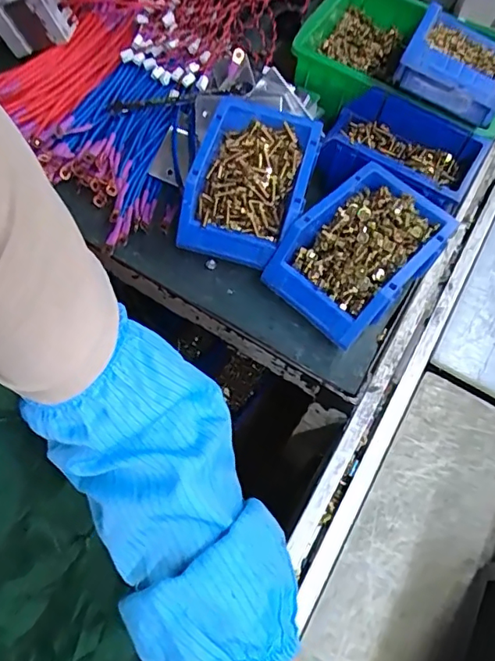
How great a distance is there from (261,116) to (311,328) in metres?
0.217

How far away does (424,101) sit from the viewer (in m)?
0.536

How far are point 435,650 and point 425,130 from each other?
48.6 centimetres

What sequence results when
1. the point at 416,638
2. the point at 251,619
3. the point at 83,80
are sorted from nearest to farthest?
1. the point at 251,619
2. the point at 416,638
3. the point at 83,80

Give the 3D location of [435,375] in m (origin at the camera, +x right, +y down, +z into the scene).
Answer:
(0.183, 0.044, 0.505)

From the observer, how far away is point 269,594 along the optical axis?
0.292m

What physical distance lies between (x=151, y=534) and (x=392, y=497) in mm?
230

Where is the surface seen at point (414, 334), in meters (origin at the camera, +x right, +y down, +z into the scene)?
(0.169, 0.004, 0.525)

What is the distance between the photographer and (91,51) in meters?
0.615

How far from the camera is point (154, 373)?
315 mm

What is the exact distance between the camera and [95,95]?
1.891 feet

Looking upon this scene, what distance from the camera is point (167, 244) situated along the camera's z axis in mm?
519

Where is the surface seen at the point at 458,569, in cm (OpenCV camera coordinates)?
(17.4, 19.6, 42.7)

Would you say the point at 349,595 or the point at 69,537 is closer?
the point at 349,595

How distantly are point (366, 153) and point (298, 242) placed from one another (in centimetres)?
11.6

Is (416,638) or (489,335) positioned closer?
(416,638)

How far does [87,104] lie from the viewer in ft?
1.879

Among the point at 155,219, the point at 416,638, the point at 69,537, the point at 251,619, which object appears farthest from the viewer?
the point at 155,219

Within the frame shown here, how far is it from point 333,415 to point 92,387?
27.1cm

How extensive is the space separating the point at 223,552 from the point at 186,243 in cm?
29.2

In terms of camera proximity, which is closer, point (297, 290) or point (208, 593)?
point (208, 593)

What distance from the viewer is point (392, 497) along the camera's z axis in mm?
449

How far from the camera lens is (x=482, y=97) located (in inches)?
19.52
